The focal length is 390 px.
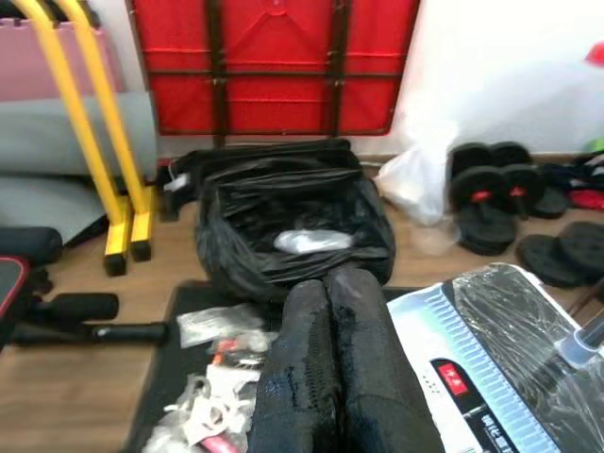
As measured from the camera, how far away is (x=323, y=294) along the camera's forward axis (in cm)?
8.6

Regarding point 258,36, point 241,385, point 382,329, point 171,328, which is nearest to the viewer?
point 382,329

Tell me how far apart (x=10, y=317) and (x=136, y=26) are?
975mm

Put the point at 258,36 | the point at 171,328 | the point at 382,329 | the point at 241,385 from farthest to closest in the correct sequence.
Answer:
the point at 258,36, the point at 171,328, the point at 241,385, the point at 382,329

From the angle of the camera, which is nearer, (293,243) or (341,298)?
(341,298)

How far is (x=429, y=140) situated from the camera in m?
1.35

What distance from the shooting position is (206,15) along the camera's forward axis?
43.35 inches

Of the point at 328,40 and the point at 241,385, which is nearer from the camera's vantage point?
the point at 241,385

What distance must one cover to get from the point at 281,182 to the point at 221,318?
40.0 cm

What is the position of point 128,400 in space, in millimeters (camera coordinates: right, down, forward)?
(-415, 406, 892)

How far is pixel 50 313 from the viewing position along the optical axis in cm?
78.8

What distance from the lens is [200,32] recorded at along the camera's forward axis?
1171mm

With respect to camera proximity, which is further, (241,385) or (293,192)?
(293,192)

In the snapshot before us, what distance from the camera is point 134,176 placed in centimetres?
119.4

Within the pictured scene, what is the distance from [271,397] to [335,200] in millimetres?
1140

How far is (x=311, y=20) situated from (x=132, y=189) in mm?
771

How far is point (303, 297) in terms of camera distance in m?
0.09

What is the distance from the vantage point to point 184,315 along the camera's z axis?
1.04m

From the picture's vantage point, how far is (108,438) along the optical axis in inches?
32.79

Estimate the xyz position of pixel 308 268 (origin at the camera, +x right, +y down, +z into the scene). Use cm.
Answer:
(0.4, 10.3, 95.0)

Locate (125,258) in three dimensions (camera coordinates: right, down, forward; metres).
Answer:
(-0.556, 0.096, 1.172)

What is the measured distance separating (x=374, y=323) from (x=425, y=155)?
1.37 meters

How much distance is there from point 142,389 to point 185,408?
0.15 metres
